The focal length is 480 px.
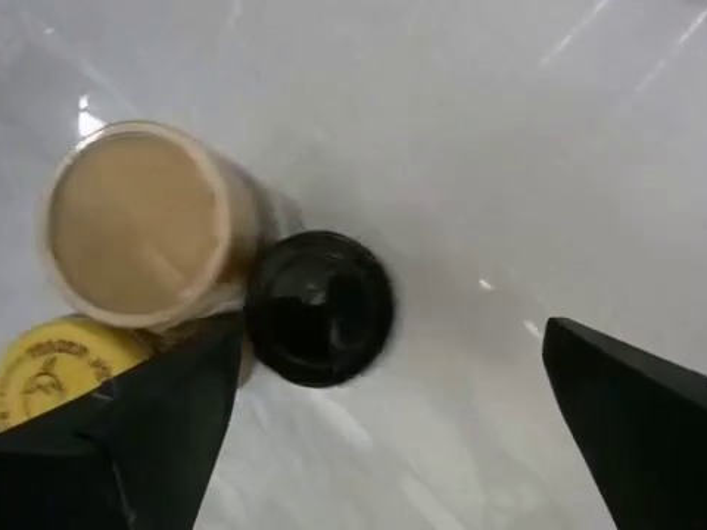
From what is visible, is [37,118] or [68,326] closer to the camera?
[68,326]

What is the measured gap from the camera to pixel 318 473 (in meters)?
0.239

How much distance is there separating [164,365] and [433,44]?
215 mm

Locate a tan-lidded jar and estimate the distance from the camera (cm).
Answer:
(140, 221), 13.4 cm

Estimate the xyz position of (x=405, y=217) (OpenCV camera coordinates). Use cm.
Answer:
(2.6, -2.4, 23.6)

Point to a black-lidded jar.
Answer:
(318, 306)

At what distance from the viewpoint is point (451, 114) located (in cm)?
23.5

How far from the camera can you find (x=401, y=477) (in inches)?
9.21

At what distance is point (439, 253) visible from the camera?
23.4cm

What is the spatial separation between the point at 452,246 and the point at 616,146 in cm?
9.1

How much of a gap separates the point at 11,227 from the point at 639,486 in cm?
30.6

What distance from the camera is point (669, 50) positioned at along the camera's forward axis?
0.221m

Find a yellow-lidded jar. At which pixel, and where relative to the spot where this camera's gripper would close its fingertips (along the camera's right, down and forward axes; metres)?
[44, 374], offset (-0.102, 0.014, 0.030)

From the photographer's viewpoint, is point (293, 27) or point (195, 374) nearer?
point (195, 374)

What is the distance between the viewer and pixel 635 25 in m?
0.224

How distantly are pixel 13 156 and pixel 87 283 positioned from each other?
18.0 centimetres

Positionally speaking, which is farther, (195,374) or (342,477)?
(342,477)

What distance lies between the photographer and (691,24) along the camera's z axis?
22.0cm

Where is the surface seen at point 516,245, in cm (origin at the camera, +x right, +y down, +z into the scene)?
(7.9, -1.0, 22.9)

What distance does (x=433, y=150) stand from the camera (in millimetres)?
236
